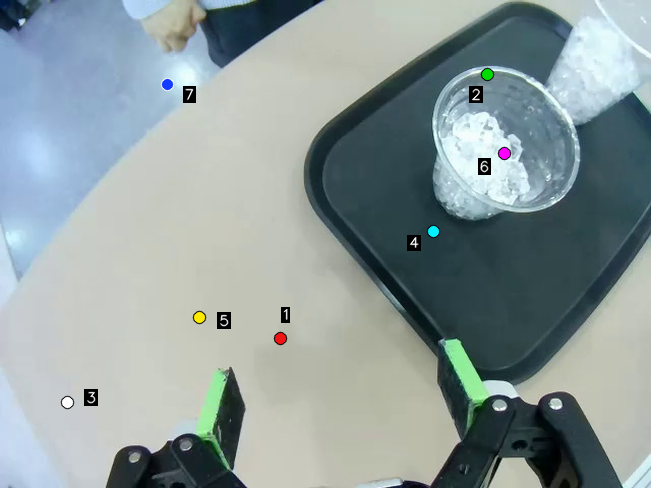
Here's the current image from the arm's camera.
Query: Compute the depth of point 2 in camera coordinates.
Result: 0.187 metres
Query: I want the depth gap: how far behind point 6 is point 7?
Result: 1.110 metres
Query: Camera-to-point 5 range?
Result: 0.316 metres
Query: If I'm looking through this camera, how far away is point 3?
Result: 0.324 metres
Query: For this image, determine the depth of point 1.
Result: 0.306 metres
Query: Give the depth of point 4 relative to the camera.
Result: 0.298 metres
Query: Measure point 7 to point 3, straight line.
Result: 1.428 metres
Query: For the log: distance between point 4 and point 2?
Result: 0.141 metres
